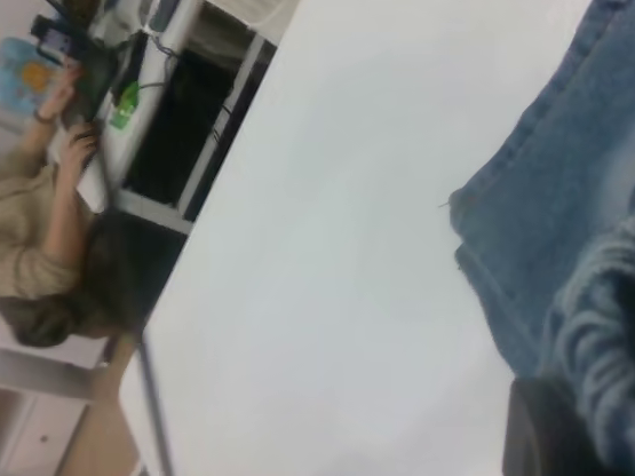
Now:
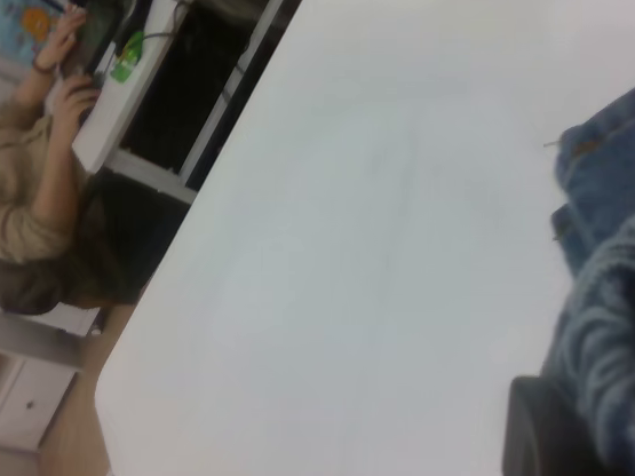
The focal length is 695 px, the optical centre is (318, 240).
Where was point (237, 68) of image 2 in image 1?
[224, 108]
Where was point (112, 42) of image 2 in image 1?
[109, 93]
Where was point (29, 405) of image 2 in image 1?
[43, 439]
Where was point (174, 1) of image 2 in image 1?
[164, 54]
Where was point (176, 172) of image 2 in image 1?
[174, 206]
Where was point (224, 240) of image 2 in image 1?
[218, 258]
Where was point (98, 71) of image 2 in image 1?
[97, 119]
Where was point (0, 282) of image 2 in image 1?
[15, 317]
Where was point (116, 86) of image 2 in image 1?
[115, 132]
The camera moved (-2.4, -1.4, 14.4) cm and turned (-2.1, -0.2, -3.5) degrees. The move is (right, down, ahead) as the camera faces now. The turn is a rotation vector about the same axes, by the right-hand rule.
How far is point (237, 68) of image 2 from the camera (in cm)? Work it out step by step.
In image 1: (224, 108)
Lens distortion: small
Corrected for the turn = (224, 108) rotated by (2.1, 0.2, 3.5) degrees = (235, 76)
Disparity in y = 76 − 68 = 8 px, too small to triangulate
Depth ≈ 152.1 cm
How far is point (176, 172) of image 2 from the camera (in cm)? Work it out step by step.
In image 1: (174, 206)
Lens distortion: small
Corrected for the turn = (174, 206) rotated by (2.1, 0.2, 3.5) degrees = (179, 172)
Disparity in x = 179 − 176 = 3 px, too small to triangulate
Depth ≈ 164.0 cm
